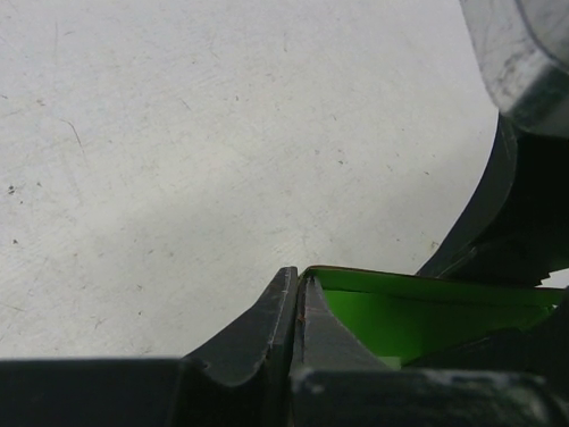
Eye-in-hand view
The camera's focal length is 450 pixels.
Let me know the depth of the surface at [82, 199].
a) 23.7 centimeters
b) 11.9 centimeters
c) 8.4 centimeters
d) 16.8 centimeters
a
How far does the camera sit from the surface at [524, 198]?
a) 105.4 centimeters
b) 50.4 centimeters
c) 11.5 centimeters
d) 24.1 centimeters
c
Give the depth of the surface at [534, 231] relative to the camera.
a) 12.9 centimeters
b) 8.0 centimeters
a
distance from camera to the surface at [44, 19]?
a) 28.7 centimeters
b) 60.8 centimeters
a
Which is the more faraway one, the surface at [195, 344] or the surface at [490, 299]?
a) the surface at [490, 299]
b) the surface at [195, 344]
b
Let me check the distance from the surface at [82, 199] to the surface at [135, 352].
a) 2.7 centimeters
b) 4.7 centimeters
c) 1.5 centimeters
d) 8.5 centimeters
d
